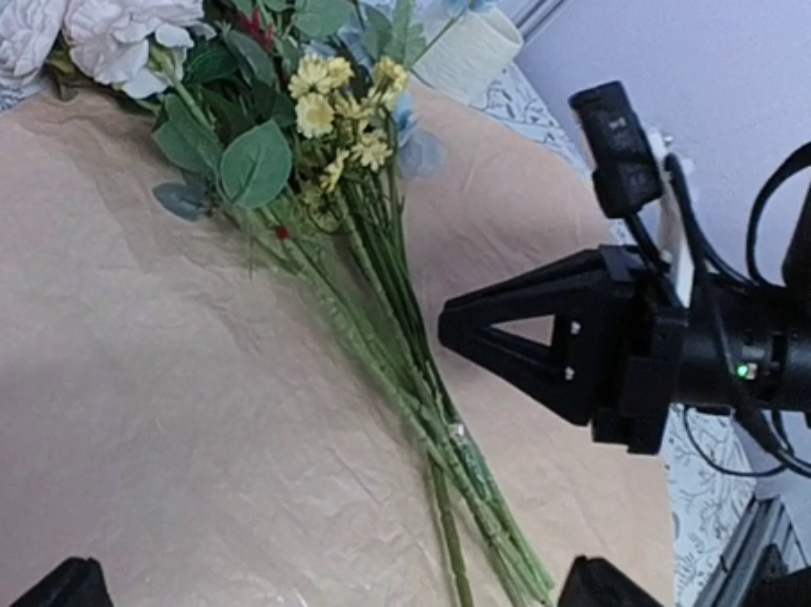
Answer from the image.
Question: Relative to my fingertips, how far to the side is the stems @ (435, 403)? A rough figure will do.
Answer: Roughly 5 cm to the right.

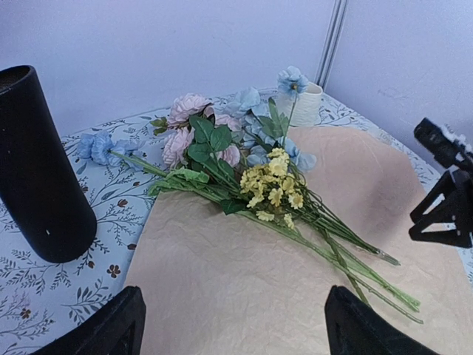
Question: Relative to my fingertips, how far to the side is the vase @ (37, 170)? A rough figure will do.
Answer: Roughly 17 cm to the left.

